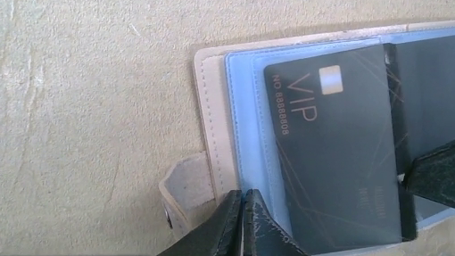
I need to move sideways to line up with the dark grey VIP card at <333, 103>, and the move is 39 mm to the right.
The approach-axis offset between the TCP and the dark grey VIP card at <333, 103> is 34 mm.
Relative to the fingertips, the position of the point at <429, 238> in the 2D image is lower.
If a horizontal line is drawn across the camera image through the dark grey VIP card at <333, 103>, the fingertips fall below it.
